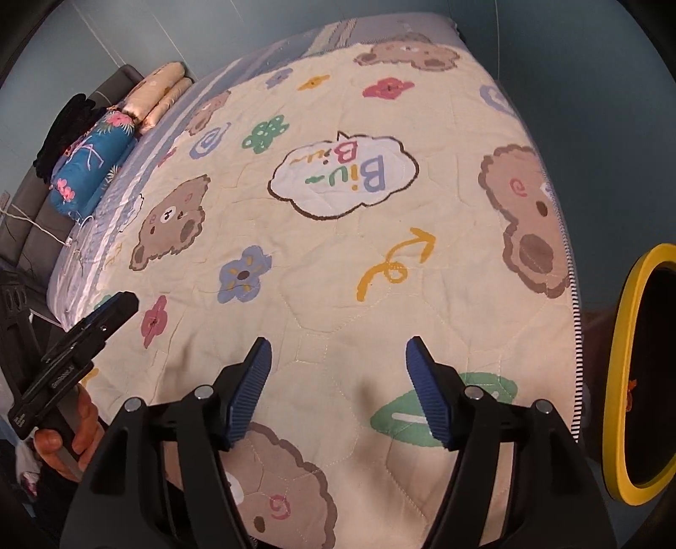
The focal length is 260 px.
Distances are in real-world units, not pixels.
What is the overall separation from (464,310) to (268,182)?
0.294 metres

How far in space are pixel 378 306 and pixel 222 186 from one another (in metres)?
0.330

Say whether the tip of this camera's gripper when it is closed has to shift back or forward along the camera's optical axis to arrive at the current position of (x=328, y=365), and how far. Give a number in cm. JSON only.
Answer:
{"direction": "forward", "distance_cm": 7.5}

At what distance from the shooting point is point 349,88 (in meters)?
0.376

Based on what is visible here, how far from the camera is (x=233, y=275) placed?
29.1 centimetres

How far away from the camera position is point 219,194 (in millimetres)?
371

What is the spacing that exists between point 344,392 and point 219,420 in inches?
5.38

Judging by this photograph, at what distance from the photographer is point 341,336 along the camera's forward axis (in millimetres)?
211

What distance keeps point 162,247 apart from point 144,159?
837 millimetres

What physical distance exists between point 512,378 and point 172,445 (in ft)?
1.115

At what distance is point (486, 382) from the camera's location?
0.153 metres

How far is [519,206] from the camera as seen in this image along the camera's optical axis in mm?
201

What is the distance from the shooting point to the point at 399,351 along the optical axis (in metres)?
0.188

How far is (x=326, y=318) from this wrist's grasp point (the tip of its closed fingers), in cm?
9.6

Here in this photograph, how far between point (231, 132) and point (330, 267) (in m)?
0.421

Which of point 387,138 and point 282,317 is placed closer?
point 282,317

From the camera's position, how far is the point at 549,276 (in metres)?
0.169

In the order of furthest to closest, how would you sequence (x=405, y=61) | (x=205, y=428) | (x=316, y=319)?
(x=405, y=61), (x=316, y=319), (x=205, y=428)

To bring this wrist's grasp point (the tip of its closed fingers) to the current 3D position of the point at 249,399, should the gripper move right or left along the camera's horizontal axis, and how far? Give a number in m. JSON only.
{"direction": "left", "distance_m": 0.036}

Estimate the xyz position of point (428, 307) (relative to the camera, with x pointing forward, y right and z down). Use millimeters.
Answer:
(195, 70, 26)

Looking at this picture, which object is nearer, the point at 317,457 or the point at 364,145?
the point at 317,457

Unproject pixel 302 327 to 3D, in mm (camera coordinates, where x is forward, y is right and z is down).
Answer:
(229, -34, 48)

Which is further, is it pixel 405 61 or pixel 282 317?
pixel 405 61

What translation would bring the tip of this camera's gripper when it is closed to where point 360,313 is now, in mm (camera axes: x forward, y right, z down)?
(85, 16, -3)

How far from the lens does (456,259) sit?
0.203 m

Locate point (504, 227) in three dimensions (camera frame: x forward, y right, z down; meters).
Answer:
(0.197, 0.148, -0.042)

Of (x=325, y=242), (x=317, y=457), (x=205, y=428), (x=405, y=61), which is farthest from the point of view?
(x=405, y=61)
